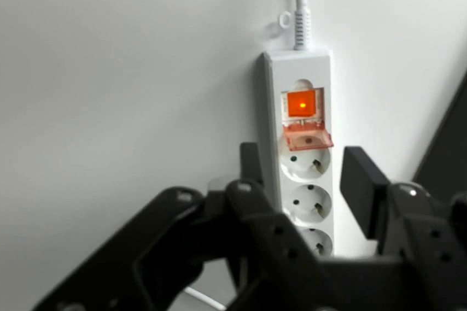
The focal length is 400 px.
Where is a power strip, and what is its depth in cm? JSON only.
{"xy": [297, 67], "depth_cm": 30.8}
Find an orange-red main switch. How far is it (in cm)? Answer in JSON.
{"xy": [299, 98], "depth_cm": 32.4}
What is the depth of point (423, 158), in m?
0.374
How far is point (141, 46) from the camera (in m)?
0.332
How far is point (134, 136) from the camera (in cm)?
35.9
